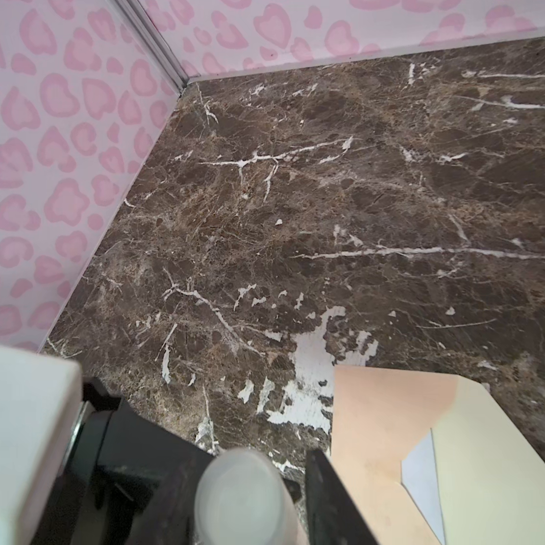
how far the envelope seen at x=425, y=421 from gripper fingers About 10.6 inches.
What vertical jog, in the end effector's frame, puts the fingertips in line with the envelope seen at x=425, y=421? 6.7 inches down.
